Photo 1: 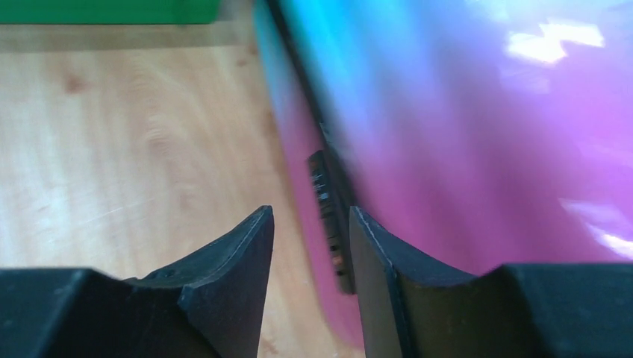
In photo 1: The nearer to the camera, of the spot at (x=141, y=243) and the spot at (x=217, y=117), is the spot at (x=141, y=243).
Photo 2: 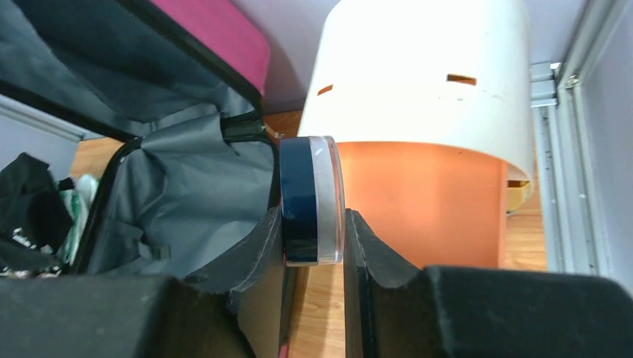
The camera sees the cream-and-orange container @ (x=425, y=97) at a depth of 9.5 inches.
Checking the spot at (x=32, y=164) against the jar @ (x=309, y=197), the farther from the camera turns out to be the spot at (x=32, y=164).
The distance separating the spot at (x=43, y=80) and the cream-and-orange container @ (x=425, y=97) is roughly 25.1 inches.
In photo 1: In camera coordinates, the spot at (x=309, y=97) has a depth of 8.8 inches.
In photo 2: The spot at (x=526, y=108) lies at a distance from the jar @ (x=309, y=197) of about 9.2 inches.
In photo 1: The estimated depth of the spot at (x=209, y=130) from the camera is 11.3 inches.
